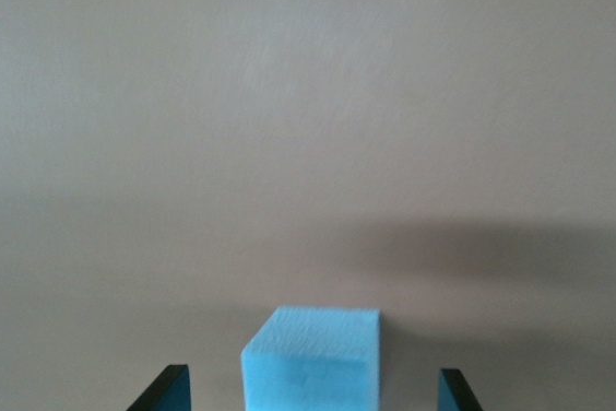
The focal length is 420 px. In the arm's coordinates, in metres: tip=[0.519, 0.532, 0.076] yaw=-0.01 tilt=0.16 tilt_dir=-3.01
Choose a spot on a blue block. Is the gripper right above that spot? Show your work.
Blue block: pixel (310, 365)
Going straight down, the gripper lands at: (331, 344)
Error right in the image ≈ -0.007 m
Error up in the image ≈ -0.006 m
Image right, in the arm's axes = (cos(yaw), sin(yaw)) = (cos(-0.01), sin(-0.01)) = (1.000, -0.010)
Image up, in the arm's axes = (-sin(yaw), cos(yaw)) = (0.010, 1.000)
Move = error right × image right + error up × image up = -0.007 × (1.000, -0.010) + (-0.006) × (0.010, 1.000) = (-0.007, -0.006) m
New position = tip + move = (0.519, 0.532) + (-0.007, -0.006) = (0.512, 0.526) m
Length of the move = √((-0.007)² + (-0.006)²) = 0.009 m
Lined up (within 0.02 m)? 0.009 < 0.02, so yes
